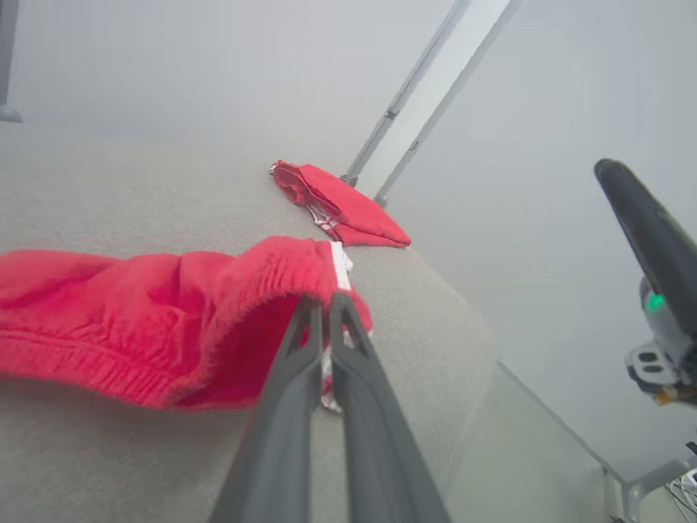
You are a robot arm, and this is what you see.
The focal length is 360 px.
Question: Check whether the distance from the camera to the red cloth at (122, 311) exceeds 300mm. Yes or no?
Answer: no

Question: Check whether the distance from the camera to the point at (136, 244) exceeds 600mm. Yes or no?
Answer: no

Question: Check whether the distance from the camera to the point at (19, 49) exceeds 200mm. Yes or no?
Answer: yes

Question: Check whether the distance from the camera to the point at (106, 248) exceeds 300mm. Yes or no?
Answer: no

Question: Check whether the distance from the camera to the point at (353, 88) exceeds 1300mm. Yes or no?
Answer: no

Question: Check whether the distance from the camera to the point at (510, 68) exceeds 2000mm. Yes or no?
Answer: no

